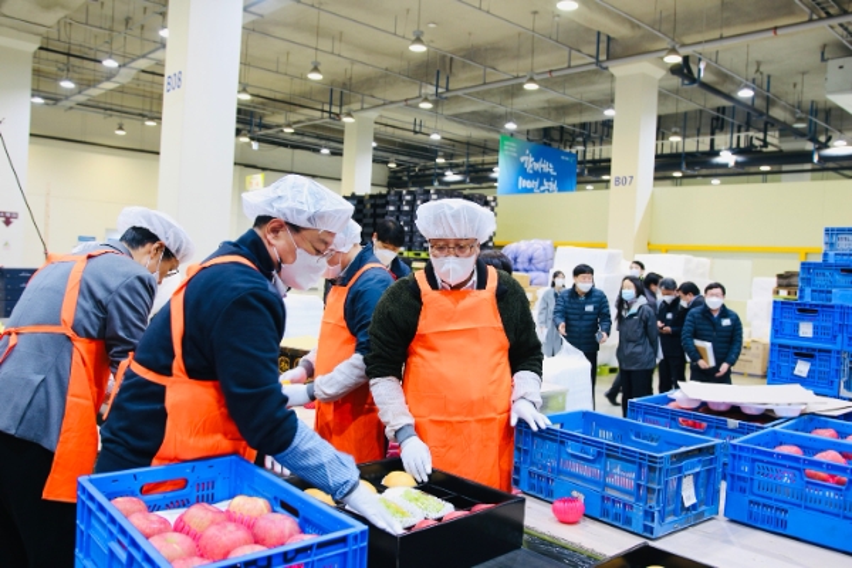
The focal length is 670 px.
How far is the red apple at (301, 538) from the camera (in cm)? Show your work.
Edges: (285, 542), (318, 535)
Physical size ≈ 6.0 cm
Size in pixels = √((318 - 285)² + (542 - 535)²) = 34 px
Depth = focal length × physical size / size in pixels = 670 × 6.0 / 34 = 118.2 cm
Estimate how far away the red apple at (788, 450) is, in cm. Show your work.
Edges: (774, 449), (803, 453)
Physical size ≈ 9.3 cm
Size in pixels = √((803 - 774)² + (453 - 449)²) = 29 px
Depth = focal length × physical size / size in pixels = 670 × 9.3 / 29 = 214.9 cm
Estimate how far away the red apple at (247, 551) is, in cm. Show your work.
Edges: (227, 555), (266, 546)
Physical size ≈ 6.7 cm
Size in pixels = √((266 - 227)² + (555 - 546)²) = 40 px
Depth = focal length × physical size / size in pixels = 670 × 6.7 / 40 = 112.2 cm
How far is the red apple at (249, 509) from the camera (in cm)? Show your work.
Edges: (226, 511), (272, 511)
Physical size ≈ 9.0 cm
Size in pixels = 272 - 226 = 46 px
Depth = focal length × physical size / size in pixels = 670 × 9.0 / 46 = 131.1 cm
